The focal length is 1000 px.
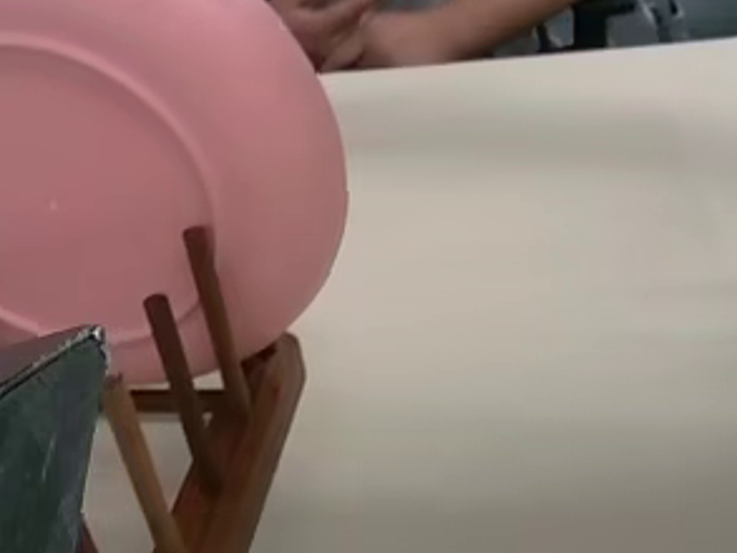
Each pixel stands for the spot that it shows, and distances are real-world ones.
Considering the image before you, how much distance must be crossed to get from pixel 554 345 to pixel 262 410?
0.119m

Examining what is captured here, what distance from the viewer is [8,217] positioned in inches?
13.36

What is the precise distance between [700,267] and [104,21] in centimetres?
26.5

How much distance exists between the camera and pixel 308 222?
32.9 centimetres

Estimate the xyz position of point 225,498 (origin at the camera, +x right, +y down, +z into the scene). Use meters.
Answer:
(-0.047, 0.073, 0.324)

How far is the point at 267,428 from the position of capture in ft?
1.154

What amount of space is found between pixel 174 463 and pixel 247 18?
0.160m

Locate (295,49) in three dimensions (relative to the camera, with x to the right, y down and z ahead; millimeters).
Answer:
(-23, -70, 312)

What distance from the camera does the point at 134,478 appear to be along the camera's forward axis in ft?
0.901

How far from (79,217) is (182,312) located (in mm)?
47

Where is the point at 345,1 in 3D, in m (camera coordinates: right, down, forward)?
(-0.022, -0.251, 0.916)

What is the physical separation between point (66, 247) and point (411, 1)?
67.9 centimetres

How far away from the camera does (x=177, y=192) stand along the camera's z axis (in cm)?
31.9

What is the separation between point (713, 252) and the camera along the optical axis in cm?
43.5

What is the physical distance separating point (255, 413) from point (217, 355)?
0.029 meters

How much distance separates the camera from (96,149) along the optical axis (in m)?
0.318

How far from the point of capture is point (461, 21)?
939mm

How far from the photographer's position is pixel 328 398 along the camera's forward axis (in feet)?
1.261
